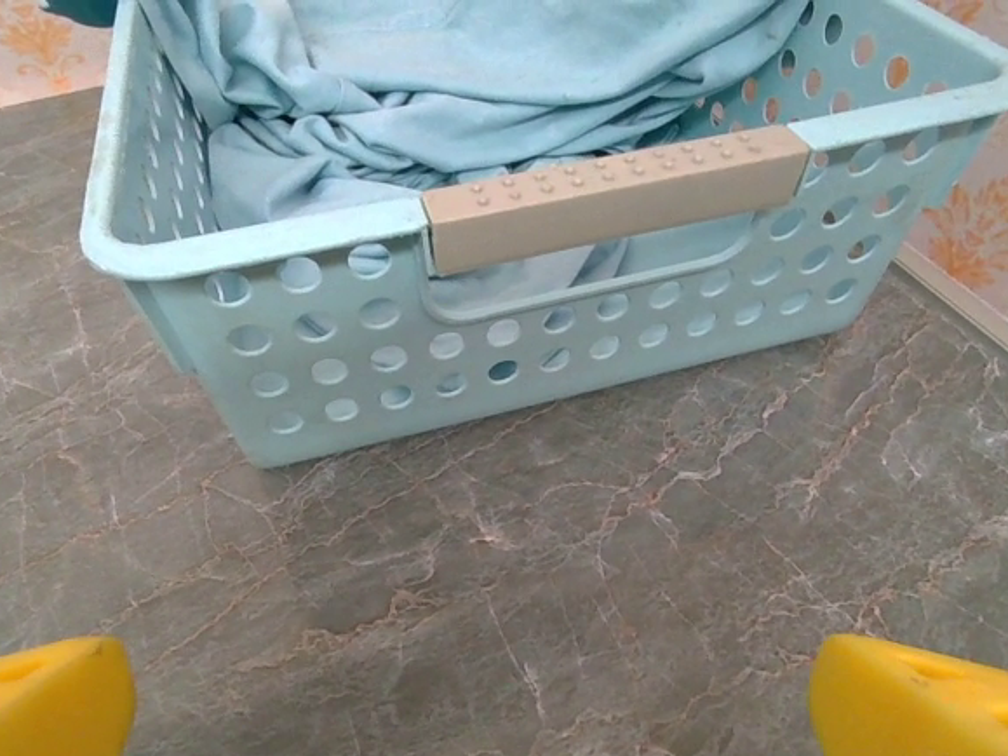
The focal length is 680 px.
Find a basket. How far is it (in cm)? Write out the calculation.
Position in the image: (768, 222)
Endpoints: (82, 233), (906, 233)
Size in pixels = 906 − 82 = 824 px
Physical size ≈ 19.6 cm
Distance from the camera = focal length × physical size ÷ size in pixels = 680 × 19.6 ÷ 824 = 16.2 cm
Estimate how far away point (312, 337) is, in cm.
15.4
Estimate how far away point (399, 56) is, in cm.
26.5
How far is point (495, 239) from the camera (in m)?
0.135
